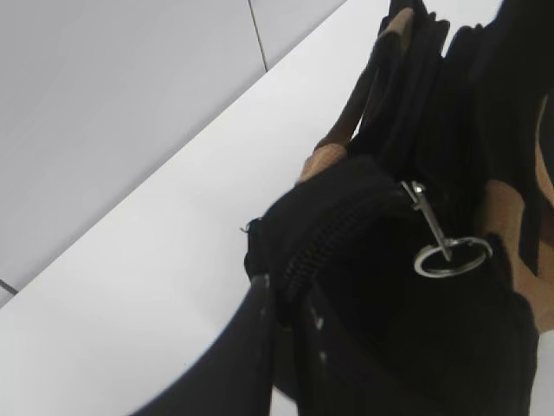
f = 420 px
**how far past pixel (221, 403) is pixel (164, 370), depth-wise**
~0.262 m

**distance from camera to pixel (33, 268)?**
~0.429 m

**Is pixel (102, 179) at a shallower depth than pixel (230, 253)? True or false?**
False

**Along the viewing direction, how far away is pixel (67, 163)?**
~0.415 m

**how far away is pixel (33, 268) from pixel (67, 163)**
~0.112 m

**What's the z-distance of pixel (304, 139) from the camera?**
~0.445 m

